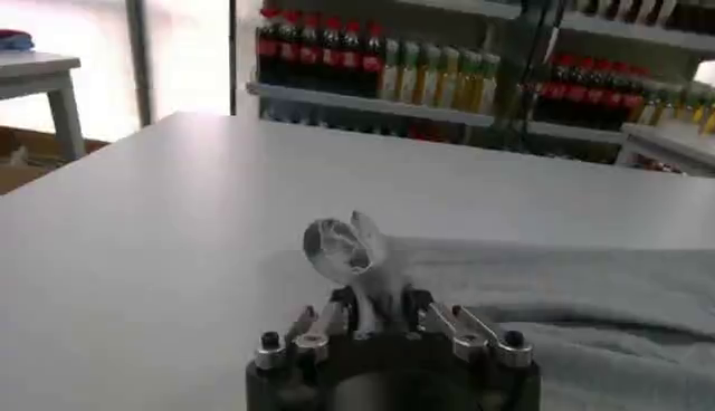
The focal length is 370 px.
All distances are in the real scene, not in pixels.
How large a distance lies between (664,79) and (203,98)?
1966mm

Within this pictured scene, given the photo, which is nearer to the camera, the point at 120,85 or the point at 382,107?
the point at 382,107

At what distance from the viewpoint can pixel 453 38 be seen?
127.0 centimetres

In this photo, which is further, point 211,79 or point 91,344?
point 211,79

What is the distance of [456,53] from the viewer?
122.6 cm

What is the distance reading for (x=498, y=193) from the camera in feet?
1.237

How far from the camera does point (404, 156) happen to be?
43.6 cm

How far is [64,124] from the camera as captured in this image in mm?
930

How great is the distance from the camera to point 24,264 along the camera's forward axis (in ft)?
0.658

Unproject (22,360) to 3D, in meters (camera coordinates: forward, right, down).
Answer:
(0.153, -0.140, 0.062)

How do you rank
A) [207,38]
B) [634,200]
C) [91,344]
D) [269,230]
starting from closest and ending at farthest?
[91,344]
[269,230]
[634,200]
[207,38]

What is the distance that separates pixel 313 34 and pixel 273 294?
1150 mm

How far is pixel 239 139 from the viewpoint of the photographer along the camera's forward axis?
416 millimetres

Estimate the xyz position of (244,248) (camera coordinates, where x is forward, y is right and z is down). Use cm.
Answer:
(24.1, -7.5, 2.5)

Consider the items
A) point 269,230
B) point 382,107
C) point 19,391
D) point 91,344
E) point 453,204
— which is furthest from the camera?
point 382,107

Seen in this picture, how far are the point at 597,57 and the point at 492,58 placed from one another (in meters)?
0.395

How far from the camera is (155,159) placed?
34.3cm

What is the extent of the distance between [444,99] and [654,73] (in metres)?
0.759

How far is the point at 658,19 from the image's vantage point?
1220 mm

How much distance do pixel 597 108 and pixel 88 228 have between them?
1513 mm

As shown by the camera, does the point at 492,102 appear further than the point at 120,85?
No

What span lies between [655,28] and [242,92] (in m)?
1.409

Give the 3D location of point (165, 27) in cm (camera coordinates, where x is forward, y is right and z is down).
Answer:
(172.4, -90.9, -86.3)
